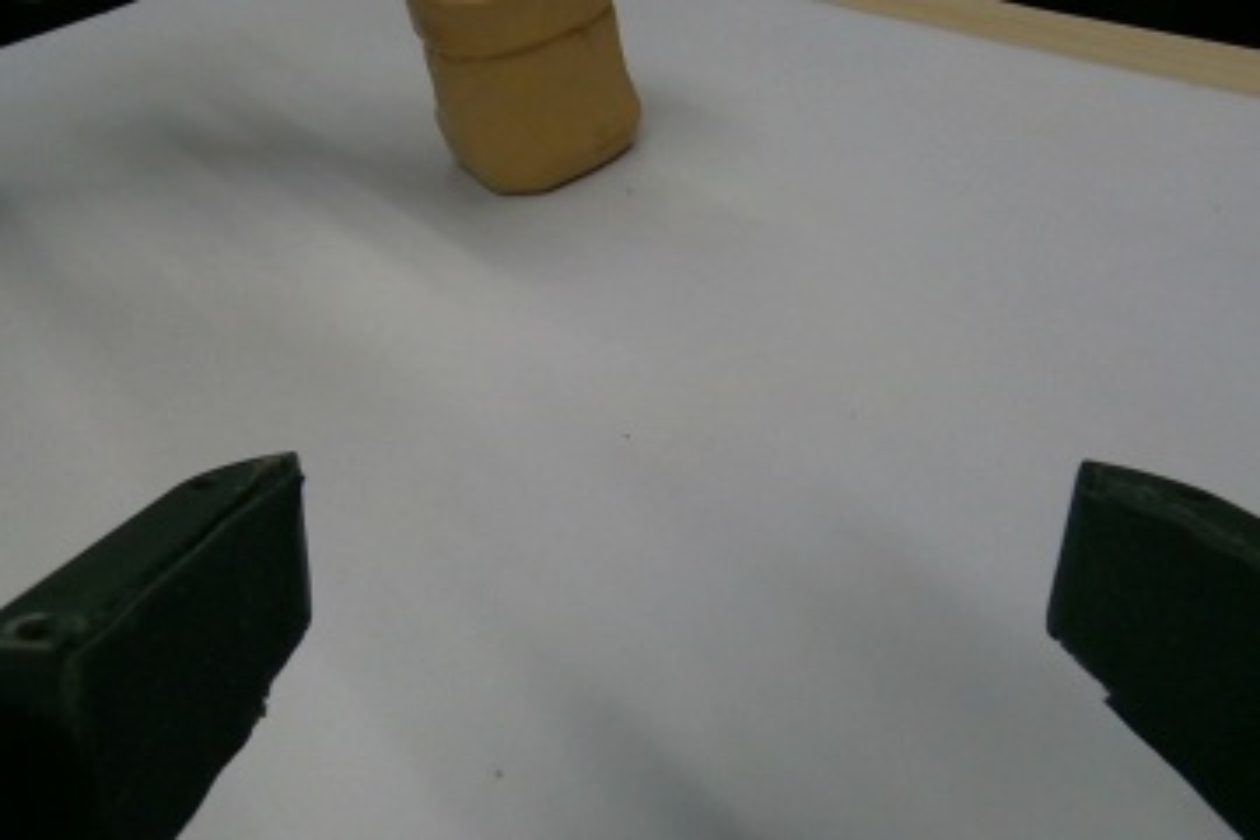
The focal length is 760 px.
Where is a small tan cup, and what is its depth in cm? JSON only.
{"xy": [537, 96], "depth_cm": 28.3}
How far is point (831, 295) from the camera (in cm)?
25.2
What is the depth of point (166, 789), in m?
0.064
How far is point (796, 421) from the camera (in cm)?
21.9
